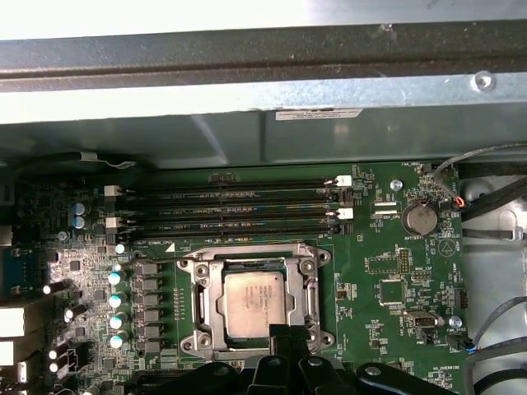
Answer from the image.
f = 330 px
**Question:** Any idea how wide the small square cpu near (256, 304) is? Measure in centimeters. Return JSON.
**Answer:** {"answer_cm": 4.0}

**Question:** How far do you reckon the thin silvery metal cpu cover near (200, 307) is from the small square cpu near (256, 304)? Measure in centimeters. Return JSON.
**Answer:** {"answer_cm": 3.8}

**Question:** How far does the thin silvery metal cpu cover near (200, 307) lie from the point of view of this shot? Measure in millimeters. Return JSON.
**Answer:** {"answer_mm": 215}

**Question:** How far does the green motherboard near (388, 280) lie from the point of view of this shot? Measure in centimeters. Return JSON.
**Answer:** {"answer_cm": 22.0}

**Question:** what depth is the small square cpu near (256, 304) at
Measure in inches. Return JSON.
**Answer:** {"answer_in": 8.3}

